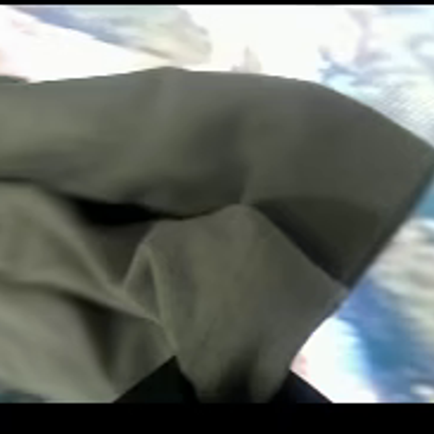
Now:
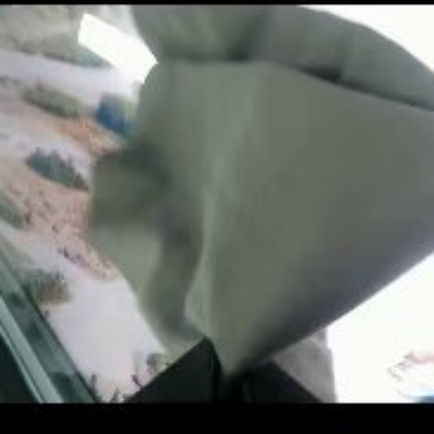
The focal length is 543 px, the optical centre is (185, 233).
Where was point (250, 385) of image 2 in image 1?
on the gripper
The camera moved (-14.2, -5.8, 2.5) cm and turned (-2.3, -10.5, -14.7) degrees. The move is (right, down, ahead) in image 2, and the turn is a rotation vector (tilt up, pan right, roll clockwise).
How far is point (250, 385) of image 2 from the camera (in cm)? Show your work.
Same point in image 1: it moves with the camera, so can't triangulate
Depth by eye ~ 12.7 cm
